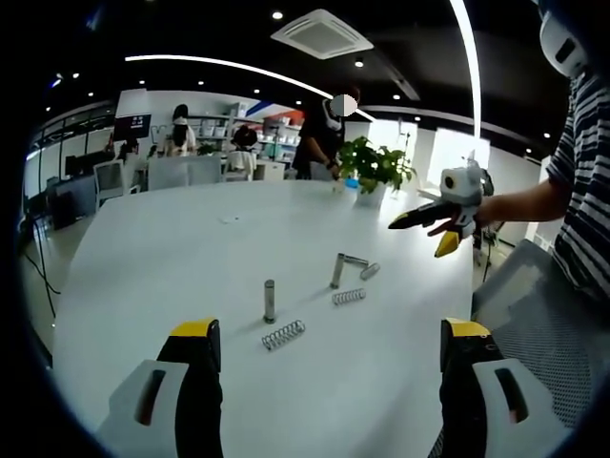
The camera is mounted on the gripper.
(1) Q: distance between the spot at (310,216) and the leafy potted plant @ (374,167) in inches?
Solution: Approx. 15.9 inches
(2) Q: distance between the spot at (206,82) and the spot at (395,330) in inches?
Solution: Approx. 208.4 inches
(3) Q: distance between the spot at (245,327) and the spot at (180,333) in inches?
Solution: Approx. 6.1 inches
